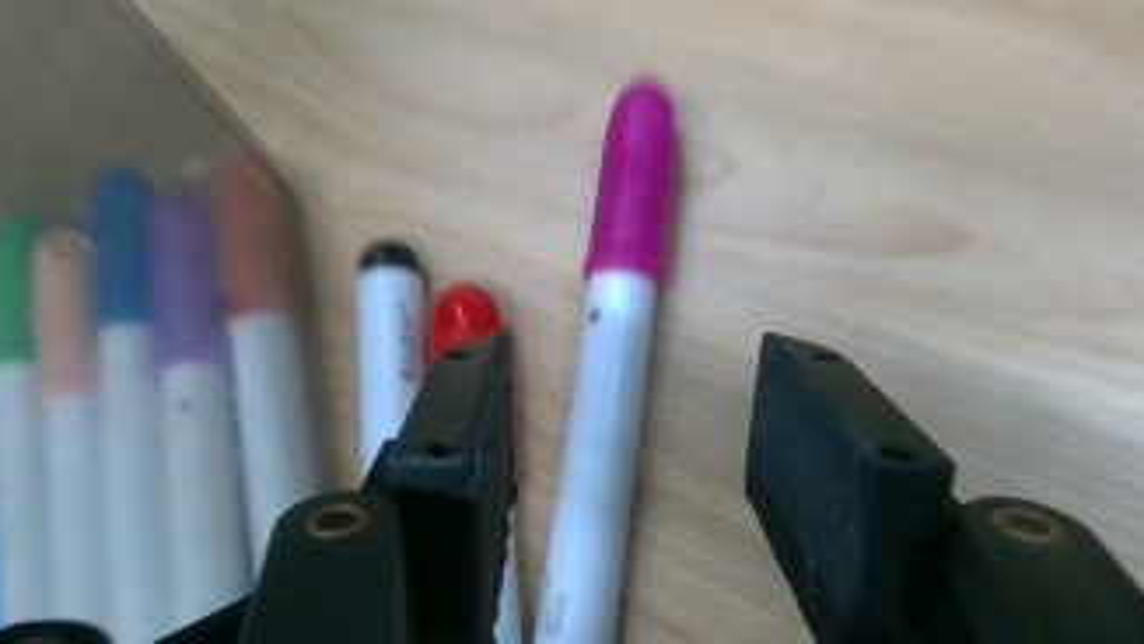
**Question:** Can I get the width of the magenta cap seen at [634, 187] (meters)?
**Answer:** 0.016 m.

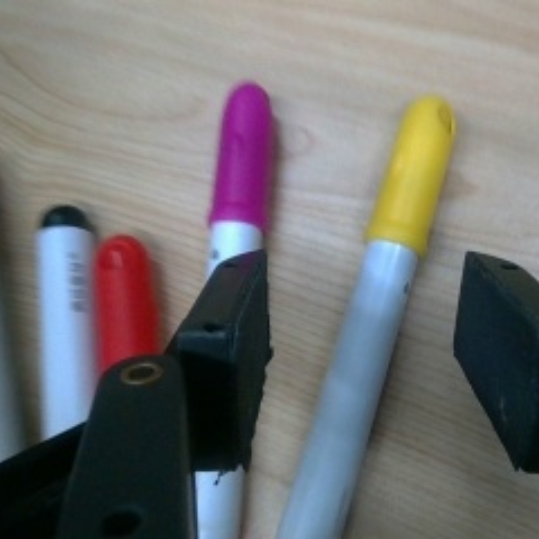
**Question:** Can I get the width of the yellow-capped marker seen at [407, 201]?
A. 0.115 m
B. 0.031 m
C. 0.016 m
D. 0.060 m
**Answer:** C.

